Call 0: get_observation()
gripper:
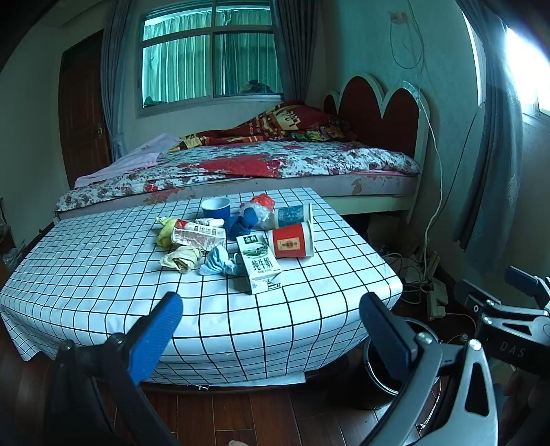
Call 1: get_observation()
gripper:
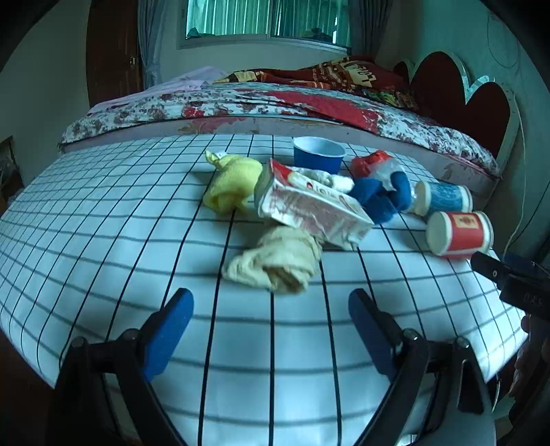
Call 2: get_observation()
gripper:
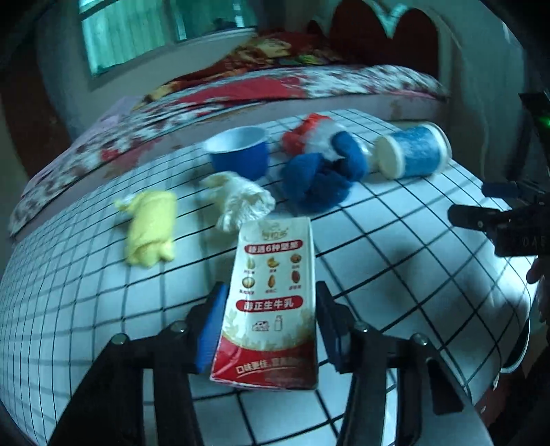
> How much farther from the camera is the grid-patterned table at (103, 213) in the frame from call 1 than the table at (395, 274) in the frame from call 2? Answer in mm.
89
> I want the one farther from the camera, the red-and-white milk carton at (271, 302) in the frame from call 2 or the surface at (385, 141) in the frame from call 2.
surface at (385, 141) in the frame from call 2
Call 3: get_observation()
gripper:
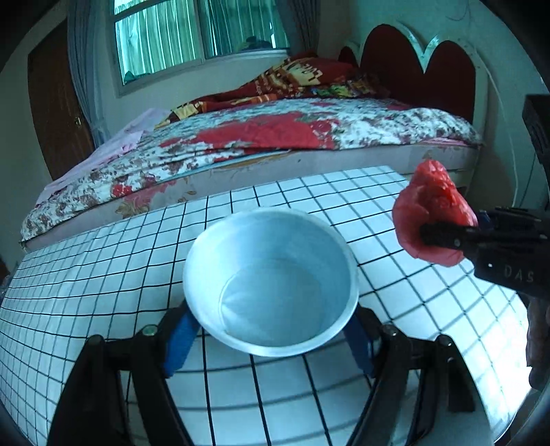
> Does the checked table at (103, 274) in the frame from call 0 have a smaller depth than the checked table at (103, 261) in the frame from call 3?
No
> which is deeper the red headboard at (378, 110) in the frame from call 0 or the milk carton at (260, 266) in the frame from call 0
red headboard
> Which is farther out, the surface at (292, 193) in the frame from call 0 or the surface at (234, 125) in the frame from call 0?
surface at (234, 125) in the frame from call 0
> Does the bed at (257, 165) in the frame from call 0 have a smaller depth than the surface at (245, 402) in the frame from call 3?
No
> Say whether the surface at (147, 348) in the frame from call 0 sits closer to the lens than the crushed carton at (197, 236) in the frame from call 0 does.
Yes
